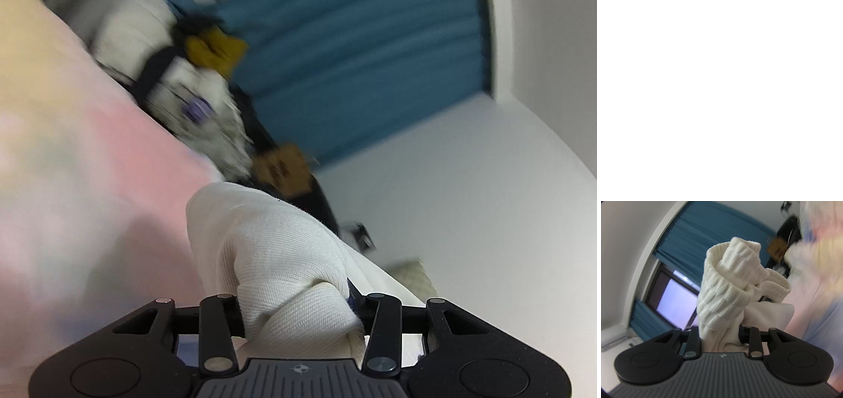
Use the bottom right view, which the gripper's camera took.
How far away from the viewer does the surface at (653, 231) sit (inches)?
Its depth is about 67.5 in.
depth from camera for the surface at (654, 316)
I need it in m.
Close to 1.921 m.
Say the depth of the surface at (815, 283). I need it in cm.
Around 32.2 cm.
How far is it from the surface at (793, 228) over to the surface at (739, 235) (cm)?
Straight line: 93.3 cm.
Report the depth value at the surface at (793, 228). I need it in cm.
About 99.2 cm from the camera.
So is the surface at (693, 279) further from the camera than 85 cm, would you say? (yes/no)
yes
